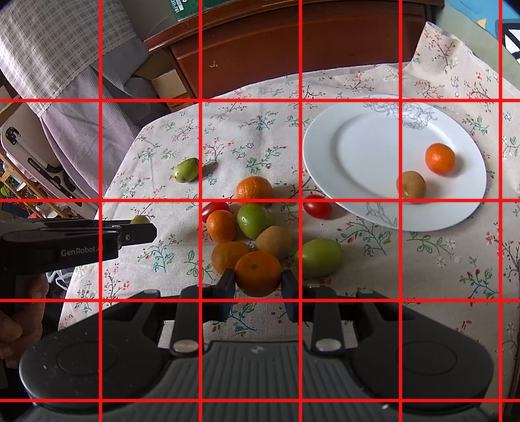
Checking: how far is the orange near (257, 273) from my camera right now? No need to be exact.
136mm
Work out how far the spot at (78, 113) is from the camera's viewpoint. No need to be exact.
445mm
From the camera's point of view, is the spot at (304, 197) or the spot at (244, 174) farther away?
the spot at (244, 174)
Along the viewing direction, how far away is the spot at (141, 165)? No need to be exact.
356mm
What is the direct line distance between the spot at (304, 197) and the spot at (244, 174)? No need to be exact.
82mm
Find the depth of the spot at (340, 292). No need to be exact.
163mm
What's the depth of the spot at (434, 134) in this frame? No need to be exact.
211mm
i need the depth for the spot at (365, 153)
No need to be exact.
225mm
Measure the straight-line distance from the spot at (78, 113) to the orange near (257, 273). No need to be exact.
618mm
